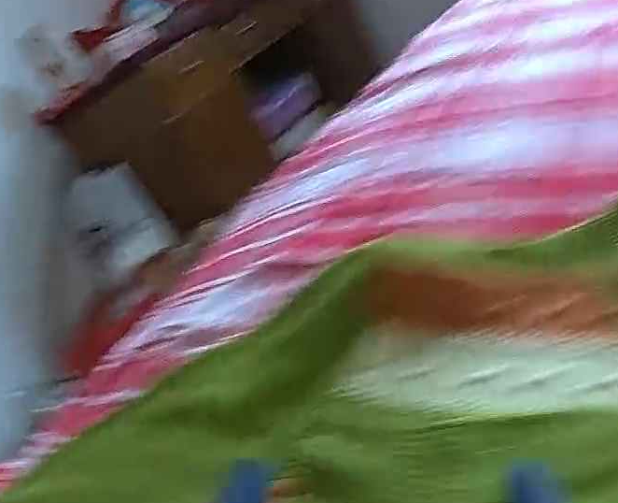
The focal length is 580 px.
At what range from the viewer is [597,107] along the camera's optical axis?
0.384 meters

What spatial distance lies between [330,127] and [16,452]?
153.6 centimetres

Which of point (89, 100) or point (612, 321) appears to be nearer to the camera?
point (612, 321)

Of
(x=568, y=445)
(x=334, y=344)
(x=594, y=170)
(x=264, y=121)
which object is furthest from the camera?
(x=264, y=121)

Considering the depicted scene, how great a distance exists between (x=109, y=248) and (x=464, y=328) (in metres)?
1.729

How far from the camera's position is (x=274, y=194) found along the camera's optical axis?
21.89 inches

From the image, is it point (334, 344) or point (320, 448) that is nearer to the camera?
point (320, 448)

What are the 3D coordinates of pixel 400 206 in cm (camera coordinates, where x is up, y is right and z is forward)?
(3.1, 6.2, 38.7)

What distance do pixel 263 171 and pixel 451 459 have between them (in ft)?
5.281

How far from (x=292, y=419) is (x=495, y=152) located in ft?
0.803

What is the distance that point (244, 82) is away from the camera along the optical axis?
6.125 feet

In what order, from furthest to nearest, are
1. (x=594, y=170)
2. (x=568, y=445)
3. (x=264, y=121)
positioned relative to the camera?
(x=264, y=121)
(x=594, y=170)
(x=568, y=445)

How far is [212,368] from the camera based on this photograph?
31.8cm

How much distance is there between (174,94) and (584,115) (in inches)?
52.29

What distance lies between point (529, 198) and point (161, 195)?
152.2 cm

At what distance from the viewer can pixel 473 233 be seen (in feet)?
1.060

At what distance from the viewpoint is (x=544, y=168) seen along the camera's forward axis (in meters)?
0.346

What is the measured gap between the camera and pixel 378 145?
499 mm

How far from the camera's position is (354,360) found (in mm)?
264

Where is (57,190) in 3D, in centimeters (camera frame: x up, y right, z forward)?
(22.3, -85.3, 180.9)

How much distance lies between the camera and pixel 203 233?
1640mm

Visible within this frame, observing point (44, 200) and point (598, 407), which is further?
point (44, 200)

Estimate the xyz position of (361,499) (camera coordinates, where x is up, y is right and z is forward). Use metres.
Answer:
(-0.092, 0.018, 0.200)
